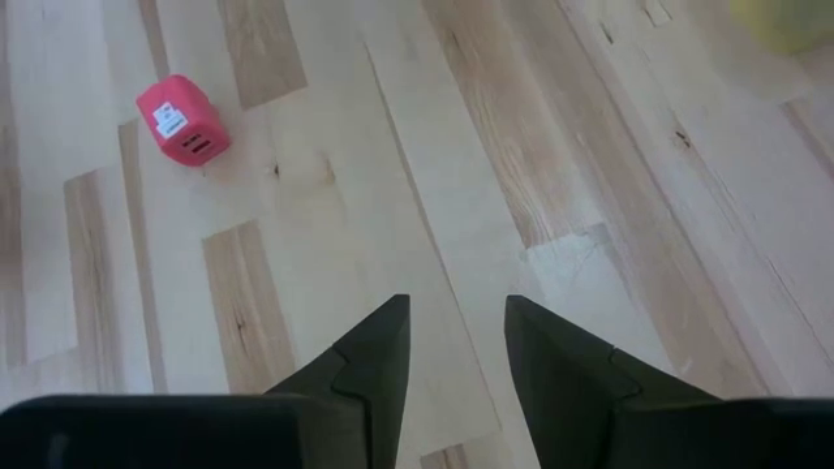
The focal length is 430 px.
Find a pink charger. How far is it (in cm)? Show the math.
Pixel: (180, 115)
Edge pixels: (155, 137), (212, 105)
Apparent size = sqrt((212 - 155)**2 + (137 - 105)**2) = 65 px
True size ~ 3.9 cm
Distance = focal length * true size / apparent size = 430 * 3.9 / 65 = 25.8 cm
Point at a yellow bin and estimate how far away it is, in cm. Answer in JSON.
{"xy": [791, 24], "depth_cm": 23.0}
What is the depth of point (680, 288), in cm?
21.2
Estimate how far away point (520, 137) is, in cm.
24.4
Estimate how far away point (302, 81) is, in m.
0.274
